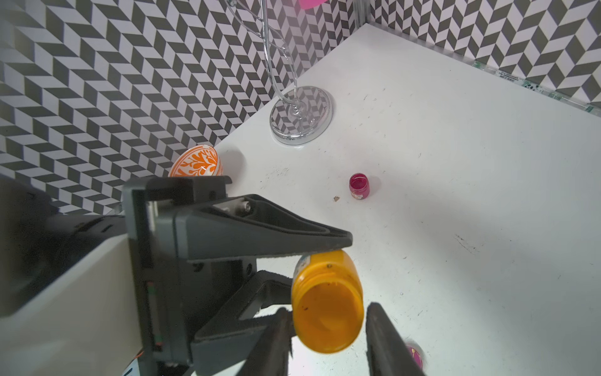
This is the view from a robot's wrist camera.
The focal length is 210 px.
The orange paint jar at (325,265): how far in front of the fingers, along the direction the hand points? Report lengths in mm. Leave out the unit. 8
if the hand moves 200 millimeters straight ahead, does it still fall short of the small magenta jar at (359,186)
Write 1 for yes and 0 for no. 1
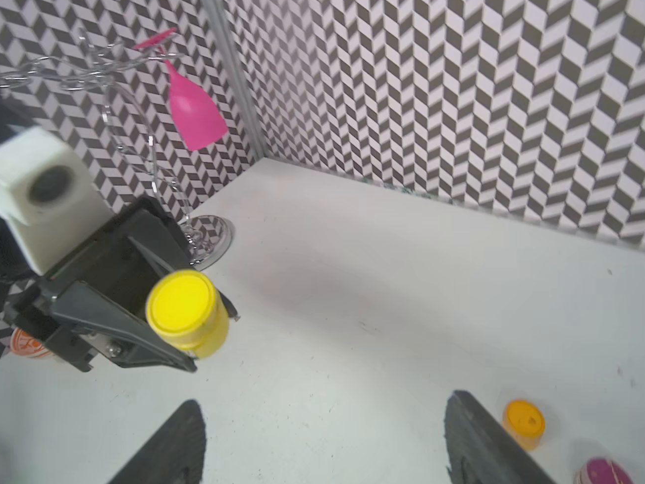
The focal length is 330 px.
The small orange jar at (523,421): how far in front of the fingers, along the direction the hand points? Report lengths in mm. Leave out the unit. 147
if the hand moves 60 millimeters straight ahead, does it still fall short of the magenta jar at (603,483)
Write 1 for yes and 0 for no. 1
